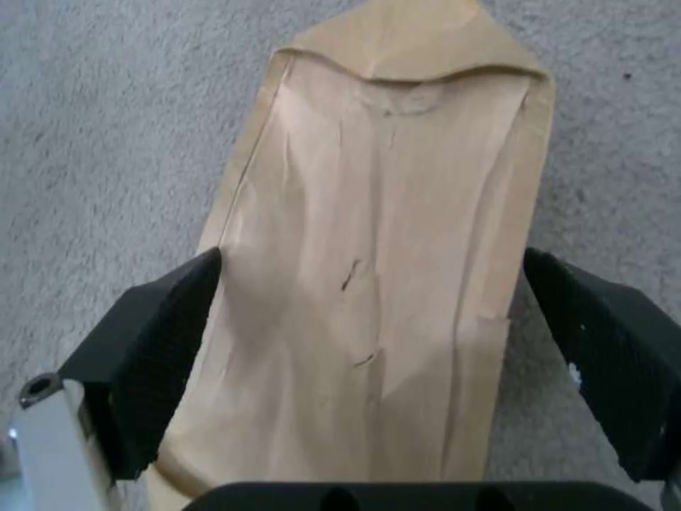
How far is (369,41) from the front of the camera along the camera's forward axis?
0.430ft

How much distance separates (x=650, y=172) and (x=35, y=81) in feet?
1.212

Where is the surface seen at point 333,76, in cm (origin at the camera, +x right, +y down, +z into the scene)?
(-0.3, -5.2, 13.4)

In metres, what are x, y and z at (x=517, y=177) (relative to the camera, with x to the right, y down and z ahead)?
(0.051, -0.017, 0.099)

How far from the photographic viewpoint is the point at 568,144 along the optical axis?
0.154 metres

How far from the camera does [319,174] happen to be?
13.1 cm

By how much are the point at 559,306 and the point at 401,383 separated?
0.168ft

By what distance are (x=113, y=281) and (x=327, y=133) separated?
0.152m

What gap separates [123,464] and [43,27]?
0.973ft

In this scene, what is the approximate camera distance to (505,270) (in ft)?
0.313

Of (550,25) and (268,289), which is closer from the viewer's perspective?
(268,289)

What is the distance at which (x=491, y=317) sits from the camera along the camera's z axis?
0.309 feet

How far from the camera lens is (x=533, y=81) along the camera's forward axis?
0.101 metres

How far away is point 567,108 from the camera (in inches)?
6.16

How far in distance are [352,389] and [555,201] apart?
0.111 m

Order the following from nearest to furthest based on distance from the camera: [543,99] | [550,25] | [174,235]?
1. [543,99]
2. [550,25]
3. [174,235]

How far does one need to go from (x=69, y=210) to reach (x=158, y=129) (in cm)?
7.0

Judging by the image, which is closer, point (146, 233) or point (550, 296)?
point (550, 296)

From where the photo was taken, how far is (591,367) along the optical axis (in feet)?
0.294

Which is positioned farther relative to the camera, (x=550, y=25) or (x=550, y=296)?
(x=550, y=25)

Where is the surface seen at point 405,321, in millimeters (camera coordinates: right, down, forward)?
(20, 15, 107)

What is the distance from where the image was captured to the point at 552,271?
10.7 centimetres

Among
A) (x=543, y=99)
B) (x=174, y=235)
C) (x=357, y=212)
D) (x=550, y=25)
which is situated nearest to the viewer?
(x=543, y=99)
